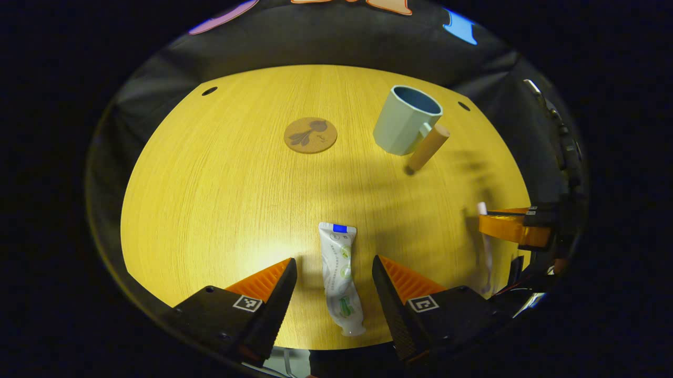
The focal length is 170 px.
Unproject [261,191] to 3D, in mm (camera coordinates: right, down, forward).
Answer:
(-95, -5, 197)

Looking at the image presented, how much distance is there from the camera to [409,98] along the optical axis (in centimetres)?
19.9

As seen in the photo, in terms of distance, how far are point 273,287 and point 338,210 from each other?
0.418ft

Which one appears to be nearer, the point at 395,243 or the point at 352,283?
the point at 352,283

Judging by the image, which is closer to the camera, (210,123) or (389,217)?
(389,217)

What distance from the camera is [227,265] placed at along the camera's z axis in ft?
0.504

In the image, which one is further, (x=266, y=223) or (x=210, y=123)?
(x=210, y=123)

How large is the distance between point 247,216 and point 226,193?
0.049 meters

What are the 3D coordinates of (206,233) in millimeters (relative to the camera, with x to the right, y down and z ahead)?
(-167, 56, 164)

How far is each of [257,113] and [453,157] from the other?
38.0 centimetres

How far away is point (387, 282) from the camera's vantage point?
97 millimetres

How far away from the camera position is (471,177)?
9.75 inches

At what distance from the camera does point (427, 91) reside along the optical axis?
14.86 inches

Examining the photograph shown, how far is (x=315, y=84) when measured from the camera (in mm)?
309

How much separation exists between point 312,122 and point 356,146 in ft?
0.289

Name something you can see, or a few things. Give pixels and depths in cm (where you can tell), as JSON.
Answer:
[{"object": "round brown coaster", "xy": [310, 135], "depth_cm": 23.8}, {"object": "white toothpaste tube", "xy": [339, 278], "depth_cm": 14.1}, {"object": "toothbrush", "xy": [487, 247]}, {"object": "cup", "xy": [407, 121], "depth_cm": 17.8}, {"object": "yellow desktop", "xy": [221, 178], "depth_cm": 19.6}]

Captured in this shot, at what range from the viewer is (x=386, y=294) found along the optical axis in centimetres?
9.0

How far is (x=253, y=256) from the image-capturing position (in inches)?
6.46
